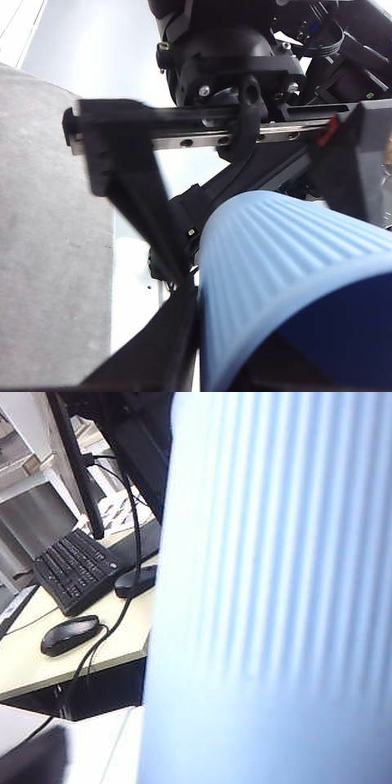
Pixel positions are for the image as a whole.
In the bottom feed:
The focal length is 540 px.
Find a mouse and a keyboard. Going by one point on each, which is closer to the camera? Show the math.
Mouse: pixel (72, 634), depth ≈ 88.6 cm
Keyboard: pixel (82, 570), depth ≈ 107.9 cm
Comparison: 88.6 < 107.9
Closer to the camera: mouse
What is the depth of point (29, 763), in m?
0.103
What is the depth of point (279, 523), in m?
0.087
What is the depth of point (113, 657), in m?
0.802
